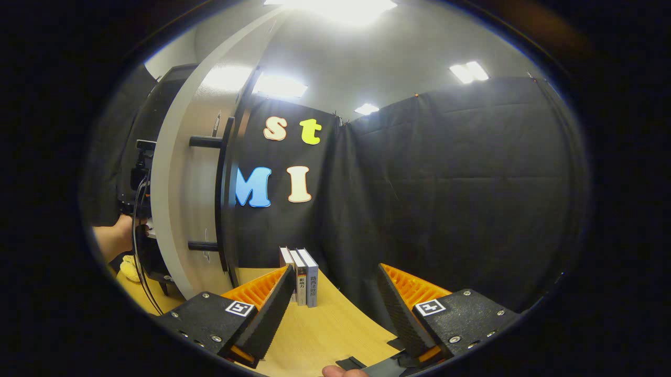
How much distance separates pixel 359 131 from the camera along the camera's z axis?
1090mm

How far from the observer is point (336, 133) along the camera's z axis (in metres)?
1.330

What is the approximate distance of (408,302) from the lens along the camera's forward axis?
7.5 centimetres

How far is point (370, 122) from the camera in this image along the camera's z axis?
1.006 metres

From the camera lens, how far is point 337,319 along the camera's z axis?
273mm

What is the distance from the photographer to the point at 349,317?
283 millimetres

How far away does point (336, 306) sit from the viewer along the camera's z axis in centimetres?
32.7
